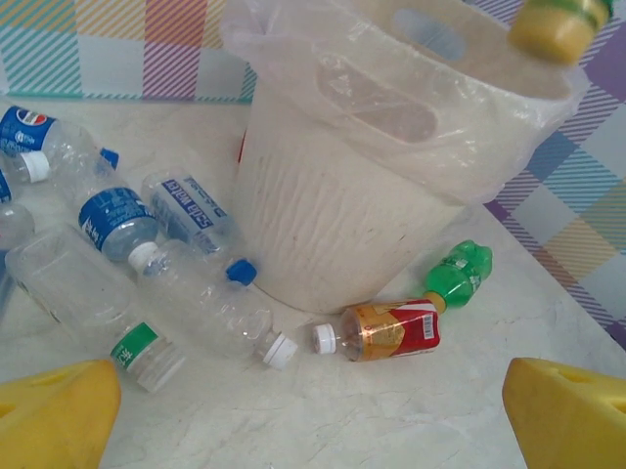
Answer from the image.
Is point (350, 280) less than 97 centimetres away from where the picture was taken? Yes.
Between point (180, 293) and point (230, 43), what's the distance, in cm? 21.8 centimetres.
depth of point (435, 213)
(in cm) 32.2 centimetres.
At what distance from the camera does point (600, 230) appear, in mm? 669 millimetres.
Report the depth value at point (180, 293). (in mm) 351 millimetres.
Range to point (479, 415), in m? 0.428 metres.
